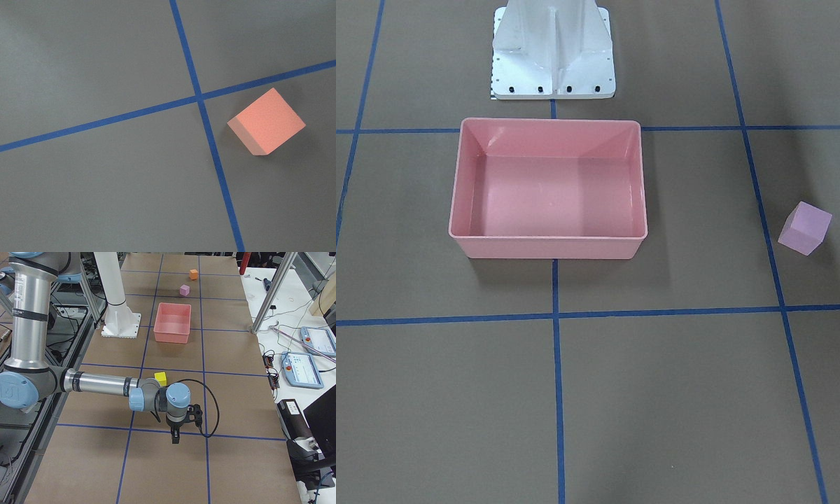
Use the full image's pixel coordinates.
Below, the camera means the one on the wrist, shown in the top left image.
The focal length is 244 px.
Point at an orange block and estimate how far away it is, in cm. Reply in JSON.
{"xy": [266, 122], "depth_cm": 30.7}
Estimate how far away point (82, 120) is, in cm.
38.5
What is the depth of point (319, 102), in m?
0.360
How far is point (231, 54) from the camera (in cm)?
37.7
